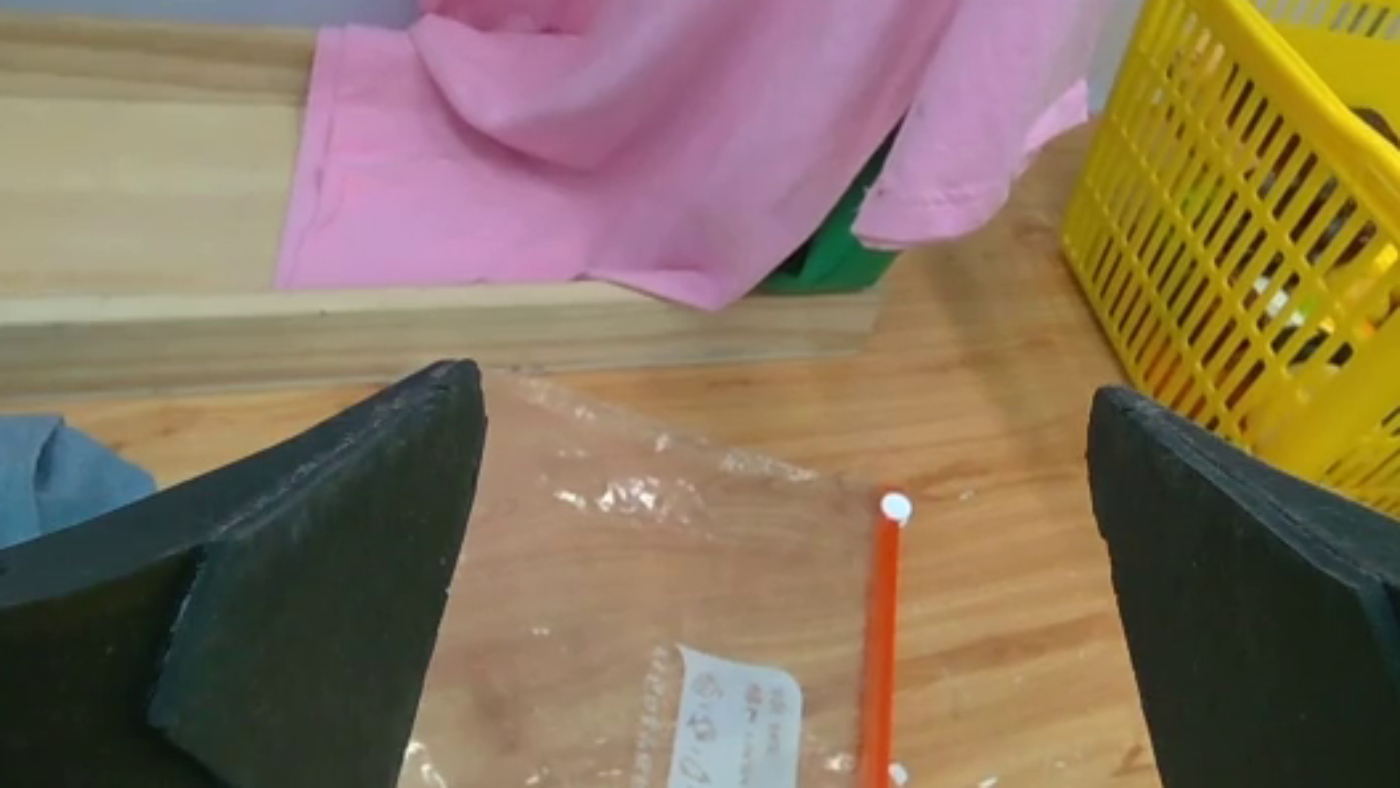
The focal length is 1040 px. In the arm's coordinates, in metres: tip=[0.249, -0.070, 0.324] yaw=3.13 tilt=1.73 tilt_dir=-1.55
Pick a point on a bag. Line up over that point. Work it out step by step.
Bag: pixel (584, 603)
Spot straight below the gripper: below the image
Gap right in the image ≈ -0.017 m
Gap up in the image ≈ 0.148 m
Image right, in the arm's axes = (cos(yaw), sin(yaw)) = (cos(3.13), sin(3.13)) = (-1.000, 0.012)
Image up, in the arm's axes = (-sin(yaw), cos(yaw)) = (-0.012, -1.000)
Move = gap right × image right + gap up × image up = -0.017 × (-1.000, 0.012) + 0.148 × (-0.012, -1.000) = (0.015, -0.148) m
Goal = tip + move = (0.249, -0.070) + (0.015, -0.148) = (0.264, -0.218) m
Distance to move = √(0.015² + (-0.148)²) = 0.149 m
Already lined up (within 0.02 m)? 0.149 ≥ 0.02, so no
